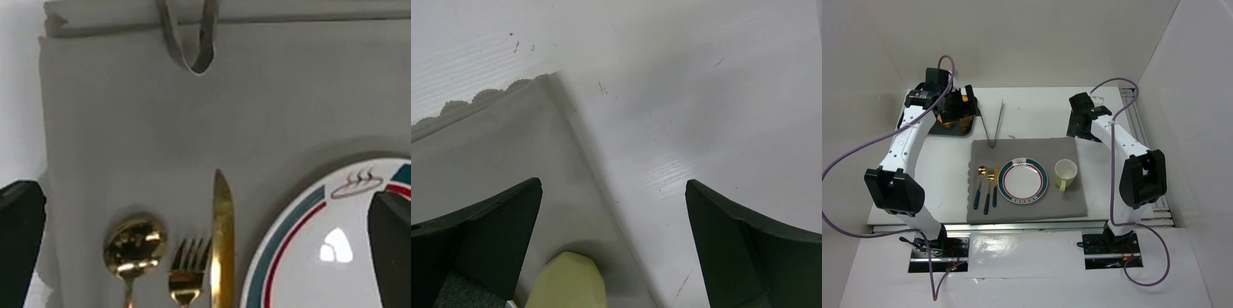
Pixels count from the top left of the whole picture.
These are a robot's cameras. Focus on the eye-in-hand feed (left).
Seen from the camera, the grey scallop-edged mat seen at 381,80 lies at a depth of 0.407 m.
The depth of the spot at 318,36 is 0.380 m.
The depth of the spot at 181,160 is 0.383 m.
The estimated depth of the spot at 351,34 from the camera is 0.385 m.
The spot at 167,213 has a depth from the camera of 0.389 m.
Measured from the camera, the spot at 178,134 is 0.376 m away.
The distance from the camera to the spot at 307,25 is 0.376 m.
In the real scene, the spot at 85,109 and the grey scallop-edged mat seen at 381,80 are separated by 0.200 m, point to point.
